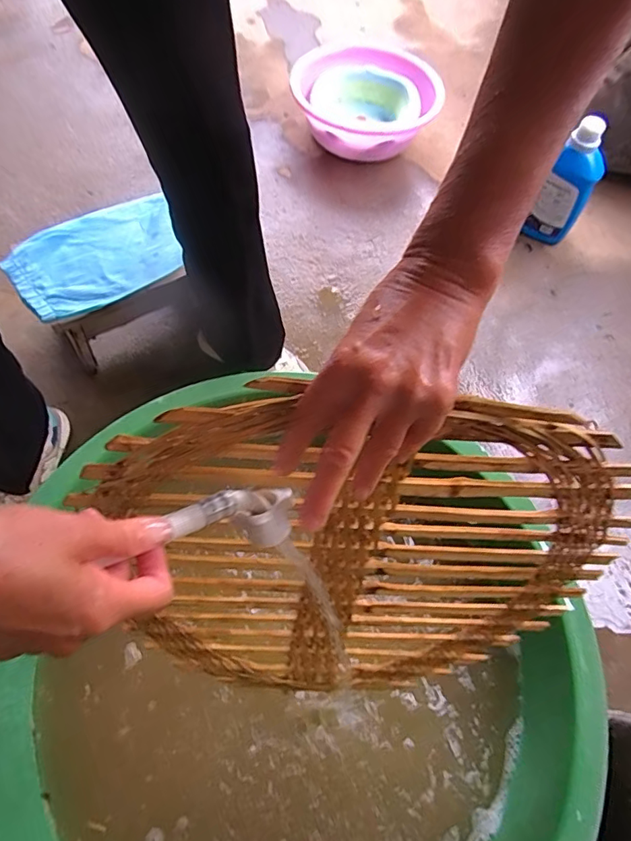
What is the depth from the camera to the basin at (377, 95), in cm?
133.9
